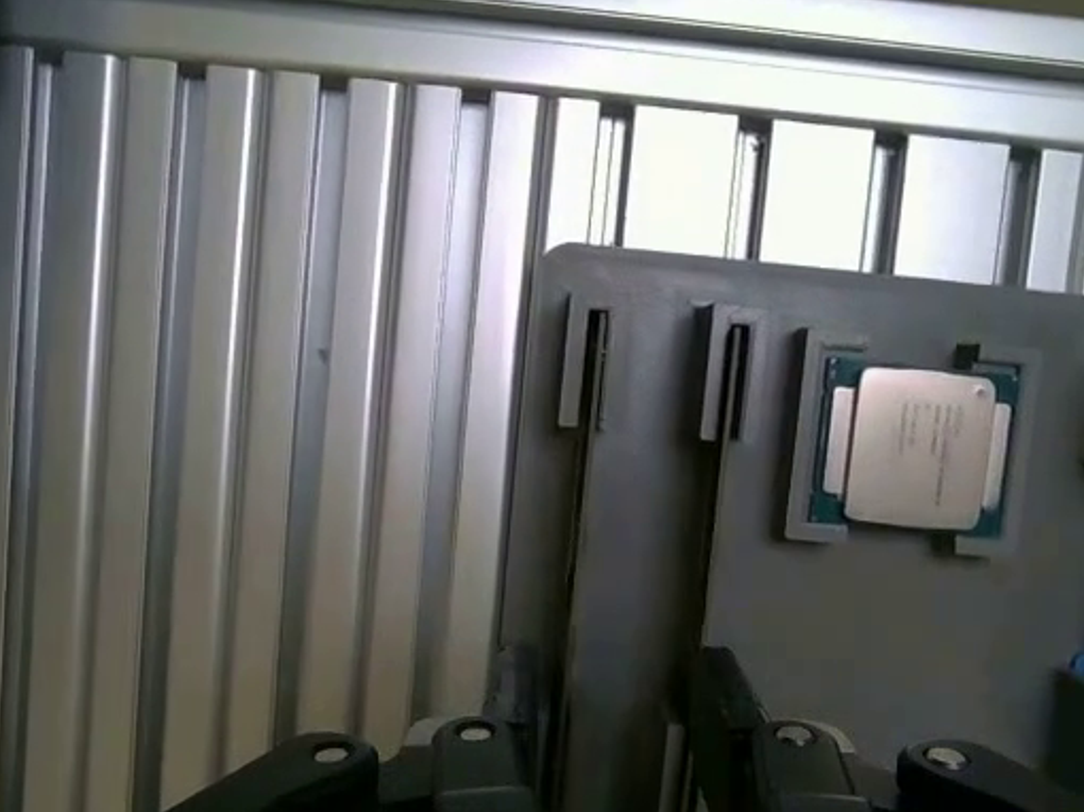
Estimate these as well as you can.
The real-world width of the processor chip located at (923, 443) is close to 4.2 cm.
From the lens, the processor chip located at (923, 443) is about 22.3 cm away.
